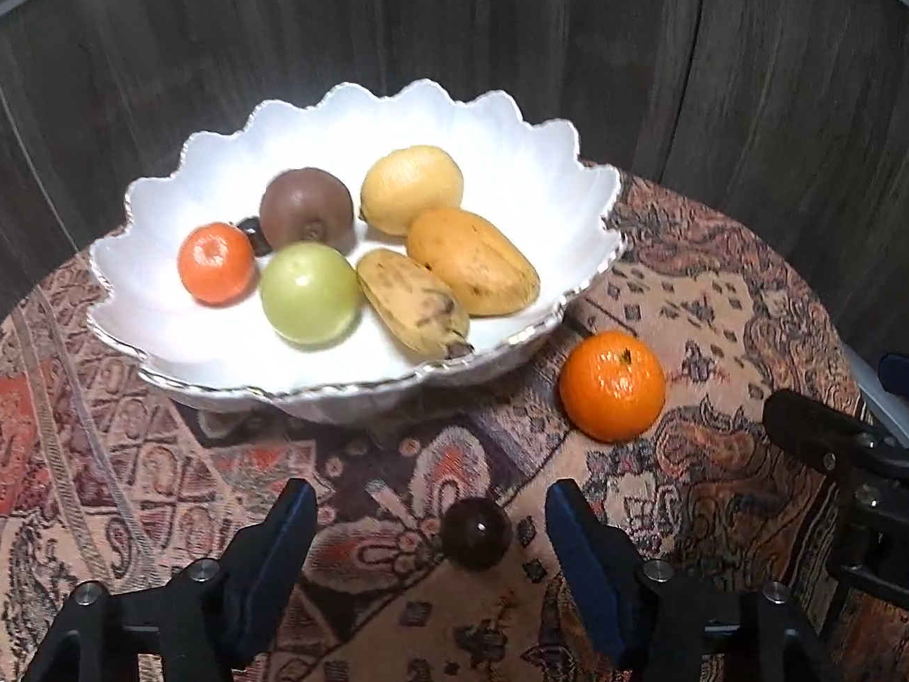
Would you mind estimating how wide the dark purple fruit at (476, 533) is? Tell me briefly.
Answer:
2.5 centimetres wide.
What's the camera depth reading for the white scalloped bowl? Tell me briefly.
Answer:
It's about 19.6 centimetres away.
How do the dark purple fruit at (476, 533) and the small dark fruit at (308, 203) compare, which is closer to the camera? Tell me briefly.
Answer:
The dark purple fruit is closer to the camera.
